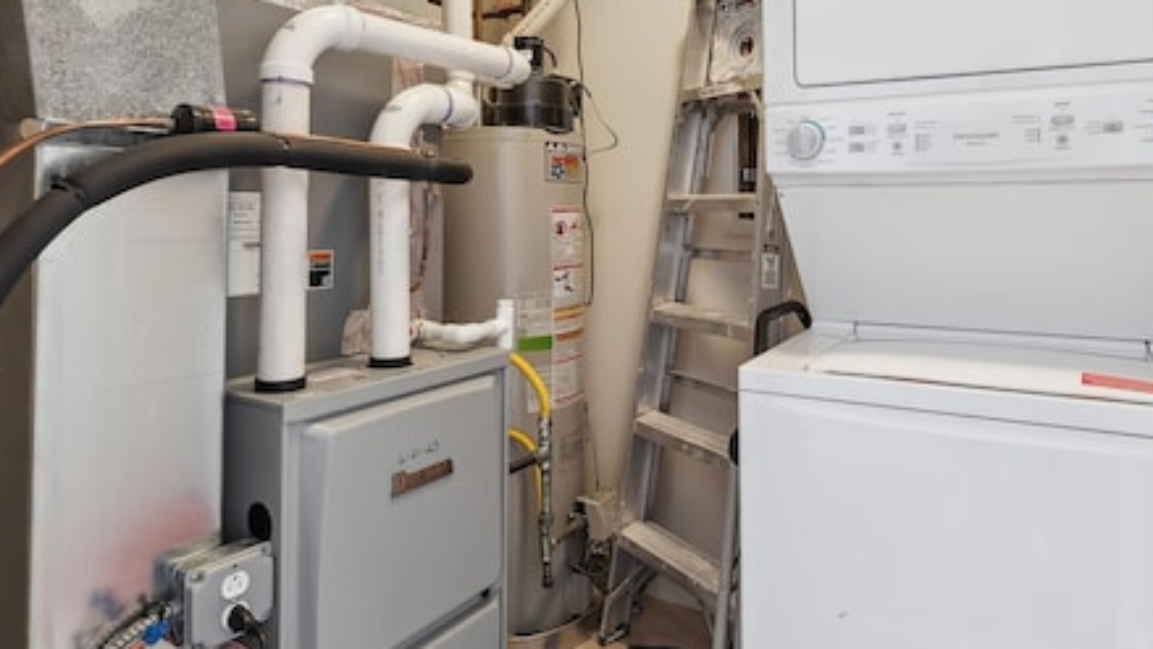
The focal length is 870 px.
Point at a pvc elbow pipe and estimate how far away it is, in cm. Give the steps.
Position in the image: (400, 214)
Edges: (376, 363), (426, 82)
Size in the image = sqrt((426 - 376)**2 + (363 - 82)**2) = 285 px
Physical size ~ 44.5 cm
Distance from the camera = focal length * physical size / size in the image = 870 * 44.5 / 285 = 135.8 cm
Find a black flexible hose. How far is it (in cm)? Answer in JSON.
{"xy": [124, 179], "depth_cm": 97.0}
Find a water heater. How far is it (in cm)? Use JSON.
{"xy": [550, 300], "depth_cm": 207.6}
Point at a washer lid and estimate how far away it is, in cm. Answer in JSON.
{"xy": [1007, 369], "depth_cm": 121.1}
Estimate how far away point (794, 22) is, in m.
1.366
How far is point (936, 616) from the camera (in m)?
1.114
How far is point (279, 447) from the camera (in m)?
1.134
